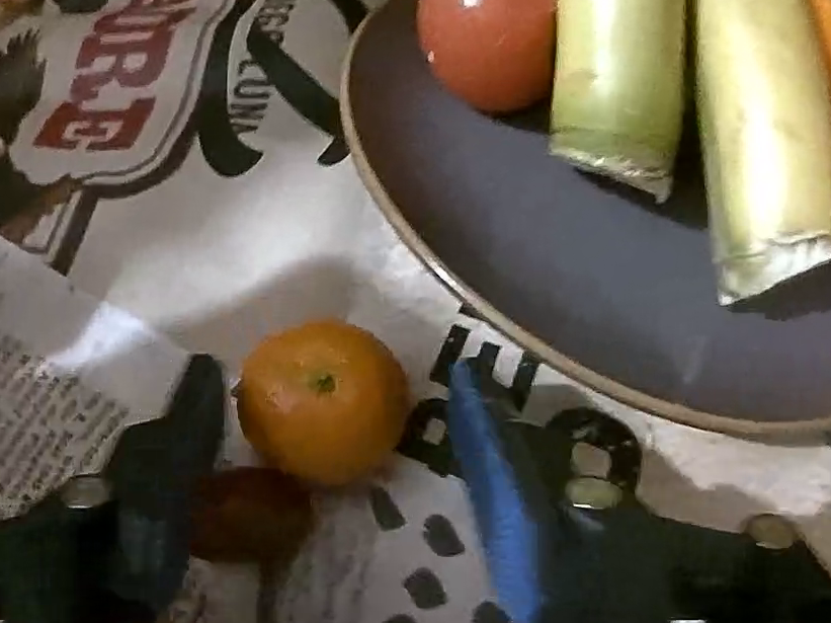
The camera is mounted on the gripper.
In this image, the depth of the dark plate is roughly 14 cm.
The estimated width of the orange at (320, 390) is 3 cm.
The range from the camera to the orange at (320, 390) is 11 cm.
